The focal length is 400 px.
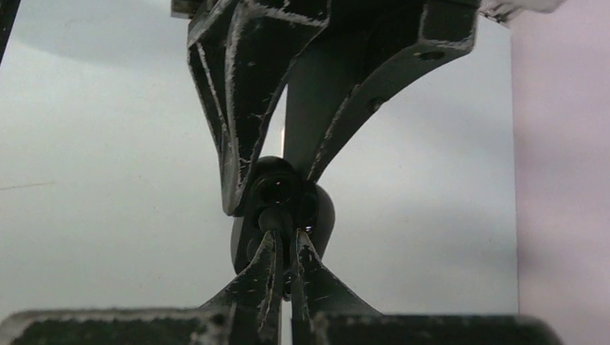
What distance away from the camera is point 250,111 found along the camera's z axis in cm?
14.1

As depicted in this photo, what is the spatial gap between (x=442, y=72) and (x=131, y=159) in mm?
479

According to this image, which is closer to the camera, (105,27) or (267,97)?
(267,97)

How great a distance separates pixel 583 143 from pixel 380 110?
0.955ft

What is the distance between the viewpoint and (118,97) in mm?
423

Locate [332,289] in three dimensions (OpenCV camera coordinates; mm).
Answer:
(6, 26, 89)

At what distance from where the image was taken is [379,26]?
0.131 m

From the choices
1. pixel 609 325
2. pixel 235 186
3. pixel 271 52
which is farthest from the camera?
pixel 609 325

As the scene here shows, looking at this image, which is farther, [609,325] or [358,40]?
[609,325]

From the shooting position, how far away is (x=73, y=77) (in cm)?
40.9

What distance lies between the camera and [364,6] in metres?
0.124

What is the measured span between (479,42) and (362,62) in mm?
644

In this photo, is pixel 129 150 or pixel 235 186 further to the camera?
pixel 129 150

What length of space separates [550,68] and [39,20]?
708 mm

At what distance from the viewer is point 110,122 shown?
414 millimetres

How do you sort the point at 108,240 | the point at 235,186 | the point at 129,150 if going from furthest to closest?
the point at 129,150
the point at 108,240
the point at 235,186

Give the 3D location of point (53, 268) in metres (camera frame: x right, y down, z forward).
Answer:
(-0.239, 0.091, 0.360)

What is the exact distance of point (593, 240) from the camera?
1.746 ft

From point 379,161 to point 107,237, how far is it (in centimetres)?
34.7

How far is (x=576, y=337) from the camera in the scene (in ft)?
1.711

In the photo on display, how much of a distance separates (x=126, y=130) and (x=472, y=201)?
486 millimetres

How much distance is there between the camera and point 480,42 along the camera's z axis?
69.5 cm

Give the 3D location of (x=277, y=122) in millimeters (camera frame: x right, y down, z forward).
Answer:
(-31, -54, 438)
